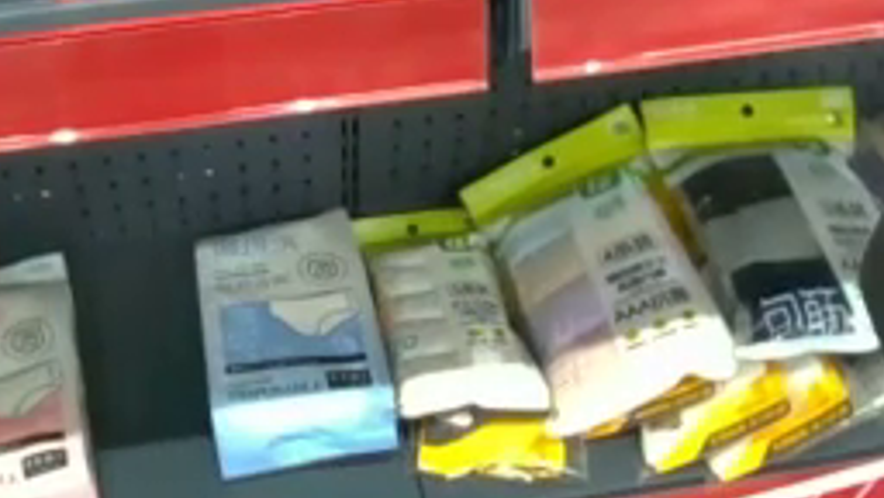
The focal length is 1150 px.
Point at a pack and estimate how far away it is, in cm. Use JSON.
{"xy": [305, 409], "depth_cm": 72.4}
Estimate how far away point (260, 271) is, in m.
0.786
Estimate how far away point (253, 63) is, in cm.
38.9
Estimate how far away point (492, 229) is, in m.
0.834
